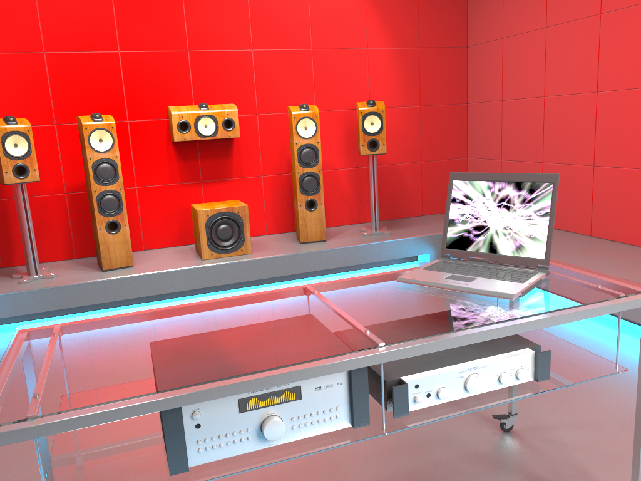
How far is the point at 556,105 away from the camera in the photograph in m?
4.13

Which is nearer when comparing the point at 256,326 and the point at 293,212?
the point at 256,326

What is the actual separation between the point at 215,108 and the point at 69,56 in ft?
3.53

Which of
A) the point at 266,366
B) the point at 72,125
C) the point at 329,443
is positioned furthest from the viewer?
the point at 72,125

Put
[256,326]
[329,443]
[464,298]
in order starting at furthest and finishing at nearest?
[464,298] → [256,326] → [329,443]

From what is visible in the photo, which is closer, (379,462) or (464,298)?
(464,298)

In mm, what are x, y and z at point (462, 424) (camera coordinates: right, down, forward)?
(542, 702, 2113)

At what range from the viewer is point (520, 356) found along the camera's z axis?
1.36 meters

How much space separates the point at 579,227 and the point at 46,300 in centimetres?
369

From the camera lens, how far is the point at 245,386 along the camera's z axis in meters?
1.07

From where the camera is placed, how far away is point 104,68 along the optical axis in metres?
4.06

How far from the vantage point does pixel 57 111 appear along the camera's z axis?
13.1ft

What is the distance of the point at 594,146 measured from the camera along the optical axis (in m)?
3.85

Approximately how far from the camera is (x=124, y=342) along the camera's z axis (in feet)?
4.14

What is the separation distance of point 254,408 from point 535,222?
970 millimetres

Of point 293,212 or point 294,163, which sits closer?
point 294,163

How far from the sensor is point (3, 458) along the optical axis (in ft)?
6.80

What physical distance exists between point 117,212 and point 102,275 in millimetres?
440

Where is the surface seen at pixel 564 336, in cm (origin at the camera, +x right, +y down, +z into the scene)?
(127, 50, 288)

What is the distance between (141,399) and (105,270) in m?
2.98

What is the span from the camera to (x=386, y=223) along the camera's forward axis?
194 inches

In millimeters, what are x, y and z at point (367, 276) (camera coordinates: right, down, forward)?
(142, 109, 1685)

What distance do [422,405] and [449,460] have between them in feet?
2.46
